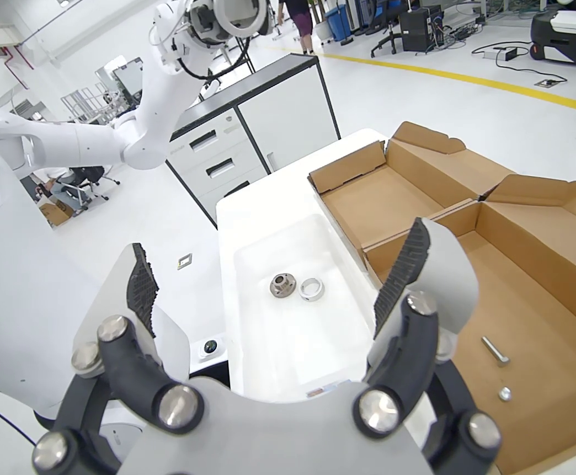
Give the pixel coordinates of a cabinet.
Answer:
(250, 134)

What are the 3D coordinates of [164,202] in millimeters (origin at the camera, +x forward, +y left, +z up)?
(2855, 1370, 374)

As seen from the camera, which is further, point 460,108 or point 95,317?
point 460,108

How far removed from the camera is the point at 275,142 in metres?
1.137

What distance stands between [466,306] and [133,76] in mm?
6525

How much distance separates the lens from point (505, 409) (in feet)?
0.982

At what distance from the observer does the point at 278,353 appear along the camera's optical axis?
46.1cm

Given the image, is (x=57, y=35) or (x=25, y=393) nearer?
(x=25, y=393)

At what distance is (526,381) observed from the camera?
0.309m

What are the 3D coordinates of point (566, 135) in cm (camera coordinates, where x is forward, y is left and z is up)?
(139.3, -157.2, 56.9)

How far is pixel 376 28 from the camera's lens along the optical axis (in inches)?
159.84

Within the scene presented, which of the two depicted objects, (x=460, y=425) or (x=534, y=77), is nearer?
(x=460, y=425)

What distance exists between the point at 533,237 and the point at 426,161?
0.264 m

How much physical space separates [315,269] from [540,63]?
2.838 metres

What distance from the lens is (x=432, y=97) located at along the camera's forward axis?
2241 mm

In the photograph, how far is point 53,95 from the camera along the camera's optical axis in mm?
5146

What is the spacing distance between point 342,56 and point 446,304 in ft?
16.395

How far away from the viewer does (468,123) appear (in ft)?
5.958
